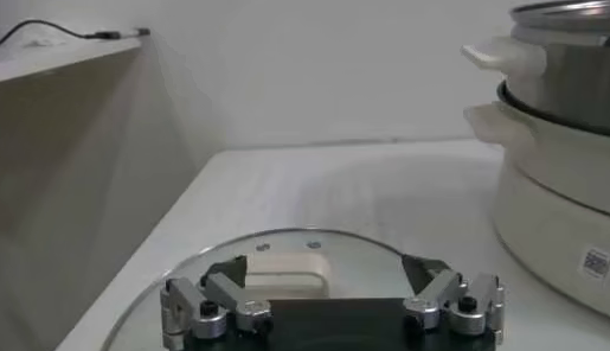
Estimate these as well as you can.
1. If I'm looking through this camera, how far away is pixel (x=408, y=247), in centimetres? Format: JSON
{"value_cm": 40.7}
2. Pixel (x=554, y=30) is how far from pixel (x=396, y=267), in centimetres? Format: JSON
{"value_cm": 23.4}
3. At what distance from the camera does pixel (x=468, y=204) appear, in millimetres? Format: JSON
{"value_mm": 472}
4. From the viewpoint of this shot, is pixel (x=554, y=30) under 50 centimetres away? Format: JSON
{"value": true}
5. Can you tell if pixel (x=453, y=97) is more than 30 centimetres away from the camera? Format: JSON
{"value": true}
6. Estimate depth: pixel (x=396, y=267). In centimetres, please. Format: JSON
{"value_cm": 37.5}
